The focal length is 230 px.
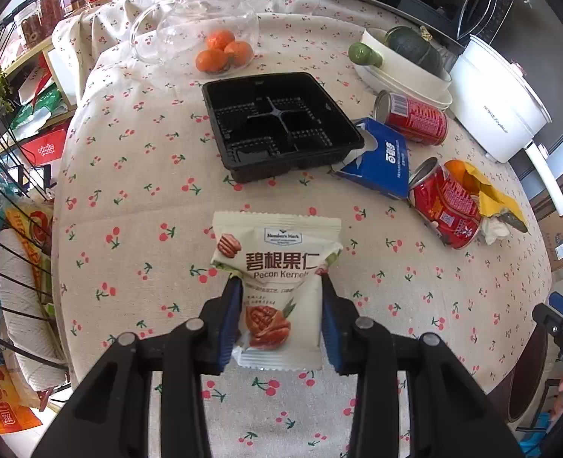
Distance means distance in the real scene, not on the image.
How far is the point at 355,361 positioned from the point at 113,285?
0.510 ft

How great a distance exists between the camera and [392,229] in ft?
0.614

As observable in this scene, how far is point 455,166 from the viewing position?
192 mm

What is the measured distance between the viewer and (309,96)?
0.691 feet

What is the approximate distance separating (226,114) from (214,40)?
0.159 metres

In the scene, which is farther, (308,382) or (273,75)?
(273,75)

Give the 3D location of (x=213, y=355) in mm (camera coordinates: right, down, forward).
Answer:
(-22, 42, 66)

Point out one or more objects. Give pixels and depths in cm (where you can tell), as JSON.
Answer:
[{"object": "blue carton", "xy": [383, 160], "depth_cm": 18.2}, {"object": "glass jug", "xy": [198, 26]}, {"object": "white pecan kernel packet", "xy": [279, 272], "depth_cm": 11.2}, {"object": "cherry-print tablecloth", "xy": [138, 196], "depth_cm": 15.7}, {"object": "wire rack", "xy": [9, 219]}, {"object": "black plastic tray", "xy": [281, 125], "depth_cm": 17.6}]

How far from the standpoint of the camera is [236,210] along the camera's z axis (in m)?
0.167

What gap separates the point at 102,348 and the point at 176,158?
0.162 meters

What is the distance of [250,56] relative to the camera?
239 millimetres

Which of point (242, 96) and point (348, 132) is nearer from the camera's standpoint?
point (348, 132)

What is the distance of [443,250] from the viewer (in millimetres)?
189

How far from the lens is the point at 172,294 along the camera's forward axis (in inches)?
5.38

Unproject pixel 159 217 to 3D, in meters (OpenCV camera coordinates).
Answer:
(-0.089, -0.008, 0.154)

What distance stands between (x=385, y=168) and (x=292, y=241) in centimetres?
11.8

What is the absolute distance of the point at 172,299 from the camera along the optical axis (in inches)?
5.33
